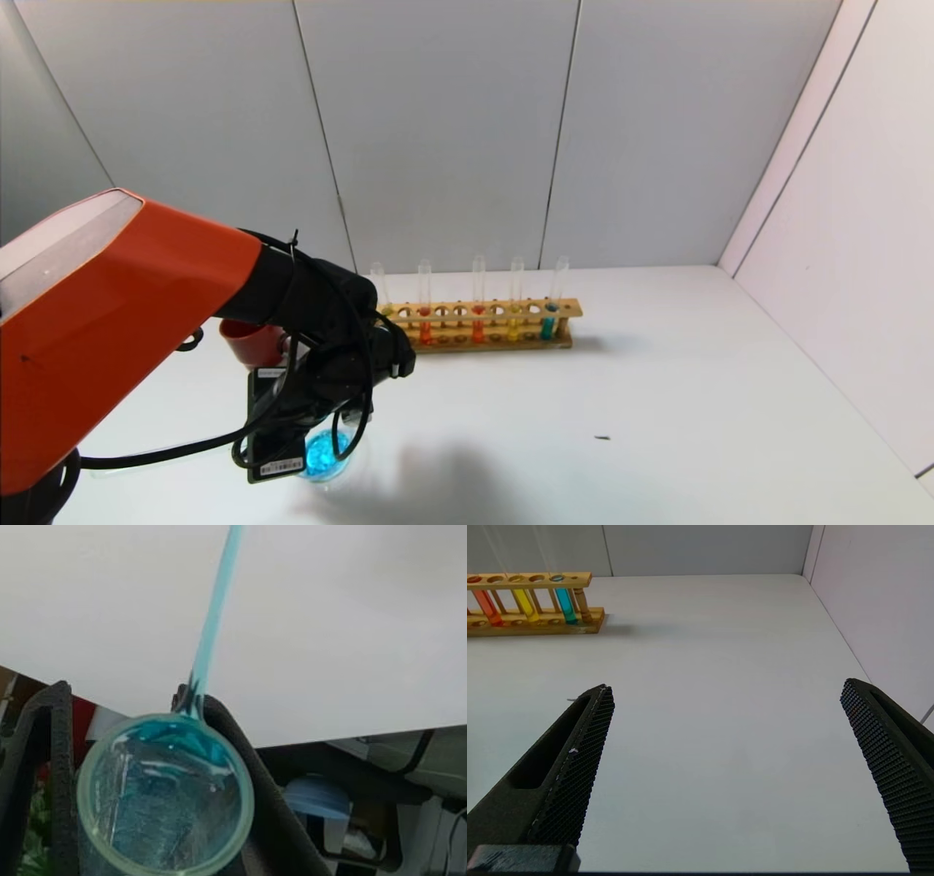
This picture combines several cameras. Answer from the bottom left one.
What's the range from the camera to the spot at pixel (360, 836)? Roughly 2588 mm from the viewpoint.
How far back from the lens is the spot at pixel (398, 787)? Depth: 2291 mm.
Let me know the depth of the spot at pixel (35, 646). About 392 mm from the camera.
